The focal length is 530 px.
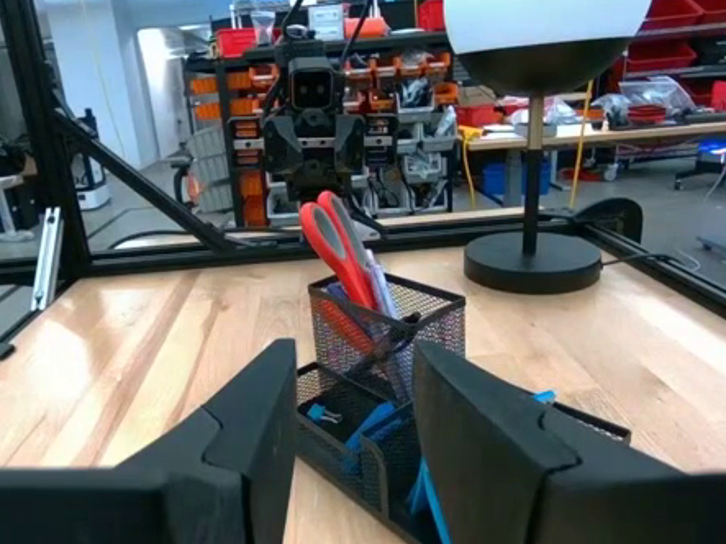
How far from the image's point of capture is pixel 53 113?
2.131ft

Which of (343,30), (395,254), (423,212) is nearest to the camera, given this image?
(395,254)

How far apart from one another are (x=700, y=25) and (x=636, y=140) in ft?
10.472

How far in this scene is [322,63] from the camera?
57.2cm

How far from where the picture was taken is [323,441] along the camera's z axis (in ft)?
1.181

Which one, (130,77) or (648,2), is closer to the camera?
(648,2)

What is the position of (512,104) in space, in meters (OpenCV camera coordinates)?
(0.739, -0.845, 2.751)

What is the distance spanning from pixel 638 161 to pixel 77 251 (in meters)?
5.301

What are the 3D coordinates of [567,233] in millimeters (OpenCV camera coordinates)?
(287, -55, 786)

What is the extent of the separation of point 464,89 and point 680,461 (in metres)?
2.575

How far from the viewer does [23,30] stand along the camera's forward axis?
0.610m

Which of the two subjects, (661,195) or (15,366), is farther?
(661,195)

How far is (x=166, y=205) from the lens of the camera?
2.325 ft

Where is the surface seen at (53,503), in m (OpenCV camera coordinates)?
(-0.020, 0.015, 0.032)

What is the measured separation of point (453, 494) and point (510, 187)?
276.9cm

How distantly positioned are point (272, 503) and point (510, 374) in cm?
40.8

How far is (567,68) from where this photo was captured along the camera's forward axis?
53.4 cm

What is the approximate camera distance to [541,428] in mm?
70

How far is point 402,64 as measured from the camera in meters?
2.217

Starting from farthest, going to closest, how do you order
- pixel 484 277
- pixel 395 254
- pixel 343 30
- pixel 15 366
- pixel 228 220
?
pixel 228 220 → pixel 343 30 → pixel 395 254 → pixel 484 277 → pixel 15 366

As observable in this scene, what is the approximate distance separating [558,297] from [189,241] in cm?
52.9

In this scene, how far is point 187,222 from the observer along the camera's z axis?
2.363 feet

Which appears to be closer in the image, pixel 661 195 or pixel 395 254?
pixel 395 254
